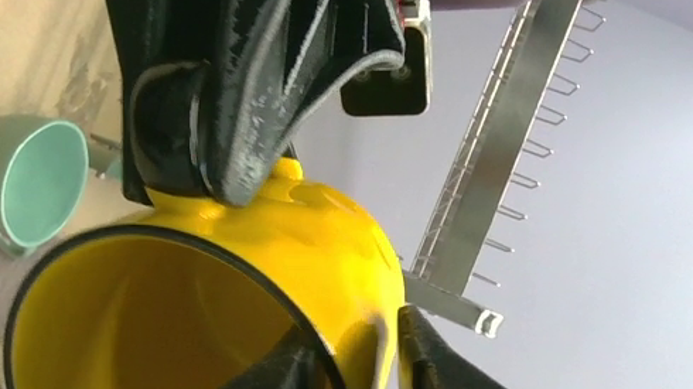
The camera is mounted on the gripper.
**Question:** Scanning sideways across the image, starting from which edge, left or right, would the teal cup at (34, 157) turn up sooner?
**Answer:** left

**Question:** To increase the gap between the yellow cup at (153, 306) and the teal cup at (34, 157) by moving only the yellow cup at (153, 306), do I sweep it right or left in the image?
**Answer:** right

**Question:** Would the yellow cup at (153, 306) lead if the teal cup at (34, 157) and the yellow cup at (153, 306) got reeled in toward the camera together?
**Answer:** yes

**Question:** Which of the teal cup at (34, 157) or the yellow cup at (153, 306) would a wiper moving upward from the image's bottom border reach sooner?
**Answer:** the yellow cup

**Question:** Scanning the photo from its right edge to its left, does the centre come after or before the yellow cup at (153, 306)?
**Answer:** before

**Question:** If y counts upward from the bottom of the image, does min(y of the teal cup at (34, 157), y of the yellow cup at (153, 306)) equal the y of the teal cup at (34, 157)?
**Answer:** no

